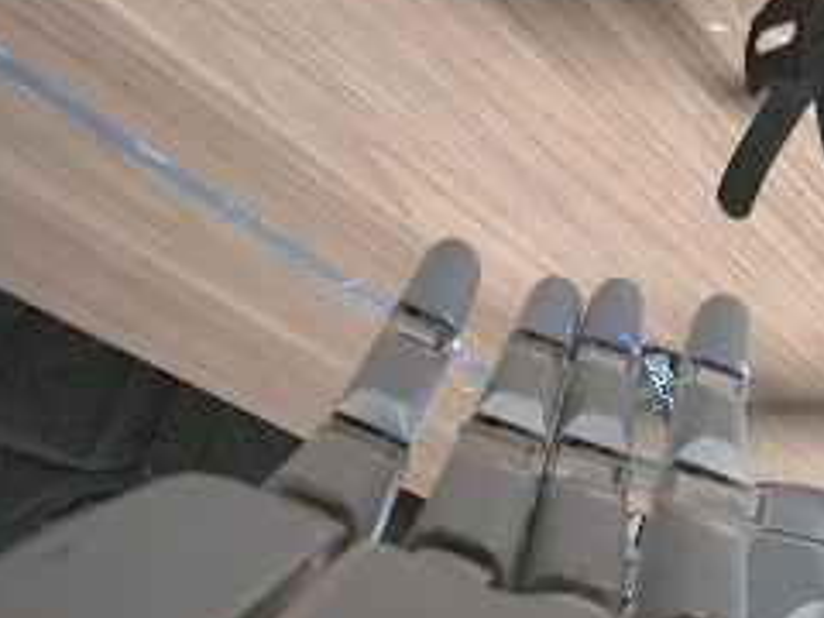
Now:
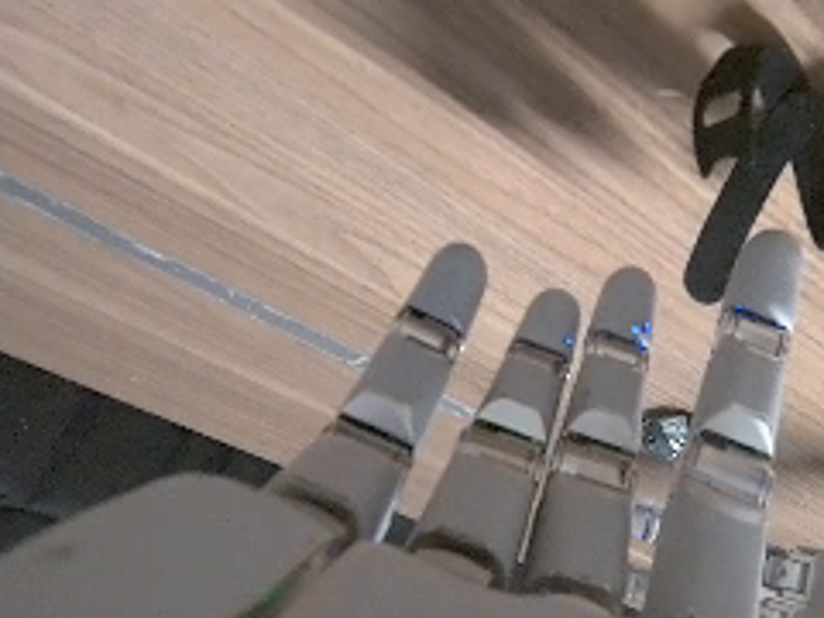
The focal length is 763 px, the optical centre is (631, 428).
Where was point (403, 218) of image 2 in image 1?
[431, 132]
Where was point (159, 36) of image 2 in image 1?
out of view
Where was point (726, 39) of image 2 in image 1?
out of view
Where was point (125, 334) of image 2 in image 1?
[93, 244]
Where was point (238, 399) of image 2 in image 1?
[203, 324]
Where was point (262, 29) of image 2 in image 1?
out of view
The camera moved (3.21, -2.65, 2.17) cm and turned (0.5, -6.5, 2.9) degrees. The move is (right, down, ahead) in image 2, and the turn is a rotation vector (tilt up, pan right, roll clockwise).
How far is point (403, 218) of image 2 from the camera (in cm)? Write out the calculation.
Match in image 1: (431, 132)
Lens distortion: small, but non-square pixels can throw off triangulation
Depth ≈ 25.4 cm
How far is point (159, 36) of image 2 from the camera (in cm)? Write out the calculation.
Match in image 1: out of view, so can't triangulate
Depth ≈ 20.5 cm
